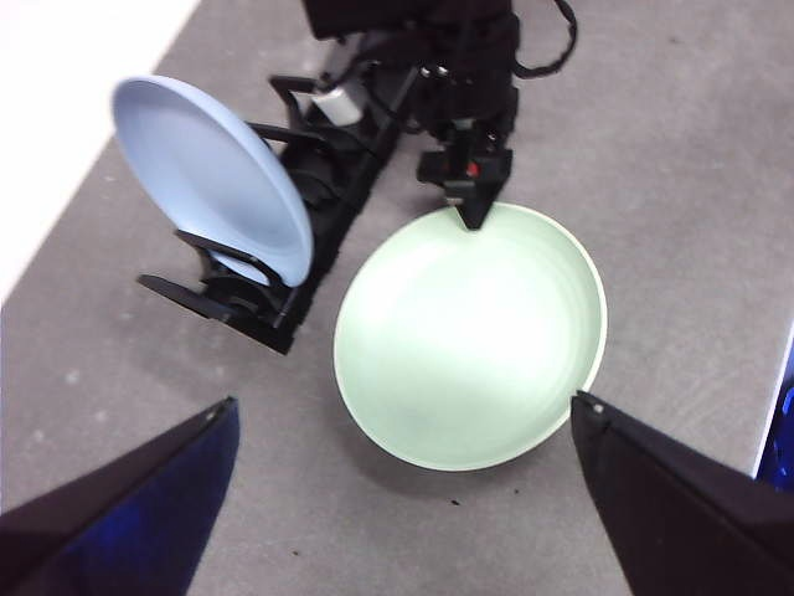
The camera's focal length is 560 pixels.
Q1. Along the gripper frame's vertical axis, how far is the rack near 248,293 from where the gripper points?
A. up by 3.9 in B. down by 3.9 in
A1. B

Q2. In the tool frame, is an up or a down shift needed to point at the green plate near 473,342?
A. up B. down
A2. B

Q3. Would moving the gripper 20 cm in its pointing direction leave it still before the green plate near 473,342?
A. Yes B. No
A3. A

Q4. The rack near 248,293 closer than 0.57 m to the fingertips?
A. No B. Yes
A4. B

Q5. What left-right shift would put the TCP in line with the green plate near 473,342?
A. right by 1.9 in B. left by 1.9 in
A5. A

